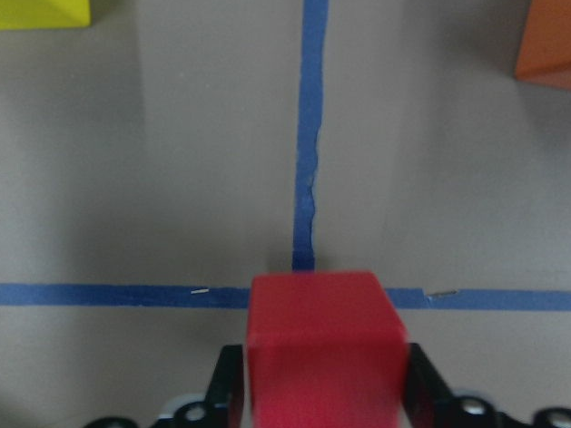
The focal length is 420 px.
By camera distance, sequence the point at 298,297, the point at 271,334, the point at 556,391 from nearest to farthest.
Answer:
the point at 271,334
the point at 298,297
the point at 556,391

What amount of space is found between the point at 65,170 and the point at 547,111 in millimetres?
202

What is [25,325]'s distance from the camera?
0.184 m

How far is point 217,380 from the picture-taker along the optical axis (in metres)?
0.127

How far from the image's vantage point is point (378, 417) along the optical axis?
0.444 ft

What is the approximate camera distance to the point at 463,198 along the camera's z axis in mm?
181

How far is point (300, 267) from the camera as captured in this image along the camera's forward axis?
184mm

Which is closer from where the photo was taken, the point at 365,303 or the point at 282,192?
the point at 365,303

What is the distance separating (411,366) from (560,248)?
0.347 ft

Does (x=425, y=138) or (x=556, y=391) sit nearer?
(x=425, y=138)

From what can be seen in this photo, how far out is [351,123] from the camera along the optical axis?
173mm

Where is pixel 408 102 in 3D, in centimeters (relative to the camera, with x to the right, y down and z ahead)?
(5.0, -4.6, 17.2)

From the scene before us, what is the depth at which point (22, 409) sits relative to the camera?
0.191m

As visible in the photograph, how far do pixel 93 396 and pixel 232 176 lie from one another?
120mm

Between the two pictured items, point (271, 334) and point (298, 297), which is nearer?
point (271, 334)

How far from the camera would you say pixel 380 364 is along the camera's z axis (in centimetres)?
13.0

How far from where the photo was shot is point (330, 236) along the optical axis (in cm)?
18.2

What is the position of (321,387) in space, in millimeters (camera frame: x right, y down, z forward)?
(11, 54, 130)

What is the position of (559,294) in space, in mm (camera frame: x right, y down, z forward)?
(126, 37, 191)

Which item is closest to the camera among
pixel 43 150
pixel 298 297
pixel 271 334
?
pixel 271 334

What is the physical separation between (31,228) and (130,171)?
0.159 feet

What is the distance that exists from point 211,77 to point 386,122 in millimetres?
73

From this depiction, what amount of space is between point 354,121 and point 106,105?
0.329ft
